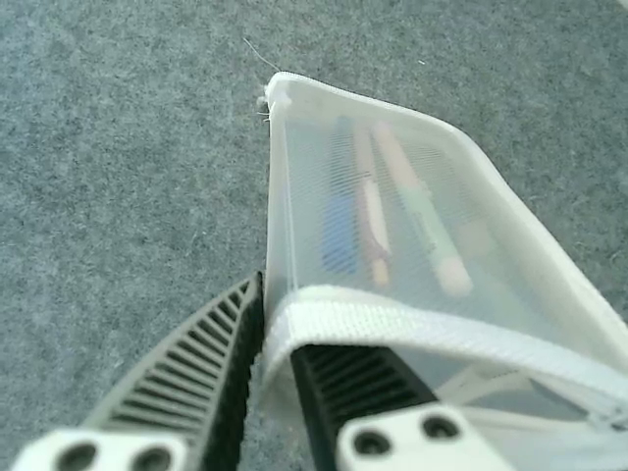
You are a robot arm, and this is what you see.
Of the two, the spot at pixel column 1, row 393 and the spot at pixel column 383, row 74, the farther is the spot at pixel column 383, row 74.
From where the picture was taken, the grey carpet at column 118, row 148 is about 0.236 m away.
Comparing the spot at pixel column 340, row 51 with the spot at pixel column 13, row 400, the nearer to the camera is the spot at pixel column 13, row 400.
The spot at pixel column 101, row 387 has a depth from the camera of 0.219 m.
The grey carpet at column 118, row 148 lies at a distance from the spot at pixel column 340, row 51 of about 0.138 m.
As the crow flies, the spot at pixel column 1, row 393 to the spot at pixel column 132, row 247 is 0.091 m.
